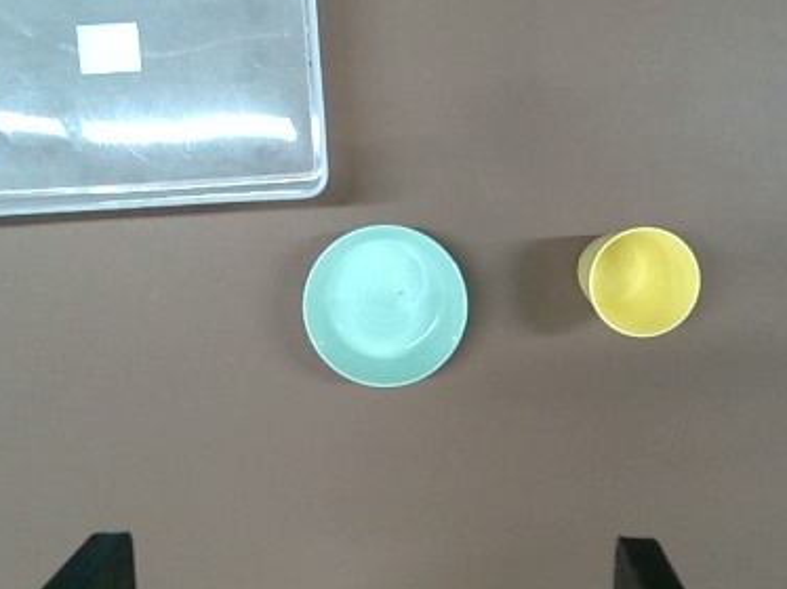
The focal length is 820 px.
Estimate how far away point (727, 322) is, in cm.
64.9
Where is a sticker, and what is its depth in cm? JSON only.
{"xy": [112, 45], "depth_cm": 60.6}
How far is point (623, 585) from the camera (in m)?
0.144
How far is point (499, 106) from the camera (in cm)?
62.4
